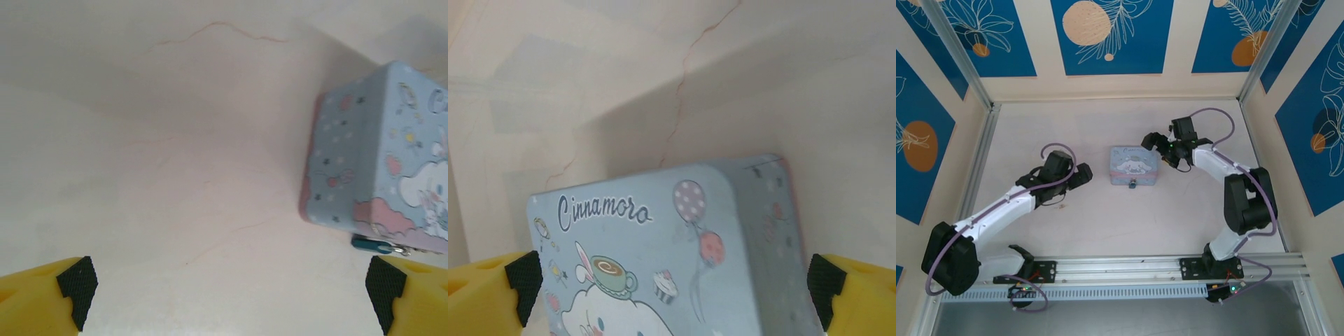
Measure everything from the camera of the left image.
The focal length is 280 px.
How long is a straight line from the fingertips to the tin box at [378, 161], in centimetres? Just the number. 13.9
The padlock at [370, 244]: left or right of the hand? right
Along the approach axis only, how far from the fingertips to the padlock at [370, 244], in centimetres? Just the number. 12.8
